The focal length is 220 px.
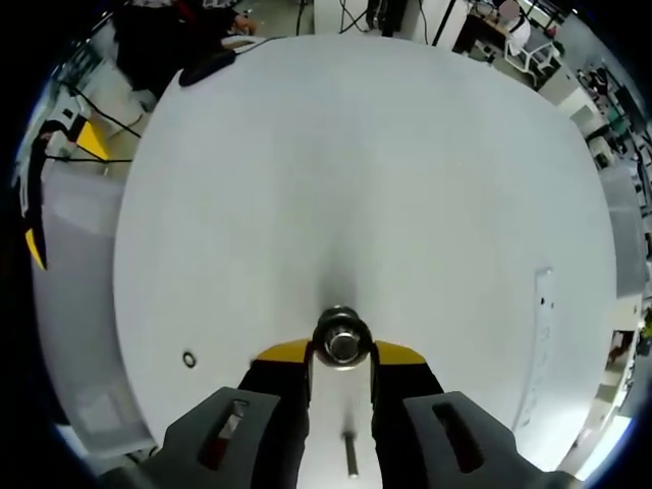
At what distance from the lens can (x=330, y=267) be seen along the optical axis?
0.599 ft

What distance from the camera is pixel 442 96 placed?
21.8 centimetres

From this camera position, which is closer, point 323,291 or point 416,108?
point 323,291

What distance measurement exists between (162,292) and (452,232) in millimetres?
307

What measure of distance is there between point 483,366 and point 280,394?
0.224m

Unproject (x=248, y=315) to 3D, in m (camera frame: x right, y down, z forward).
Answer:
(-0.076, 0.059, 0.176)

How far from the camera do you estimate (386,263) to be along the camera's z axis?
183 mm

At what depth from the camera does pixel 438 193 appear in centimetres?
19.4

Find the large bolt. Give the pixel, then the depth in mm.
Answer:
(341, 341), 114 mm

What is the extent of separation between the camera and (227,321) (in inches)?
6.86

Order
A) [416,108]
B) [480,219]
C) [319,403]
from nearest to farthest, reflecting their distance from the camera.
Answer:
[319,403] < [480,219] < [416,108]

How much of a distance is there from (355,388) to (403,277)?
111 mm

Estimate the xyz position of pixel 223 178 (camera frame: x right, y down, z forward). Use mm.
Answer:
(-113, -72, 195)

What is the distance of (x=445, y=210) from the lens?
192mm

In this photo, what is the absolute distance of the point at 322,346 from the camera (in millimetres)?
114

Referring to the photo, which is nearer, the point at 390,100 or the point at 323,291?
the point at 323,291

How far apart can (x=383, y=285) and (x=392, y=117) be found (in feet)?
0.607

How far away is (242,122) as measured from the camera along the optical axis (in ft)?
0.676
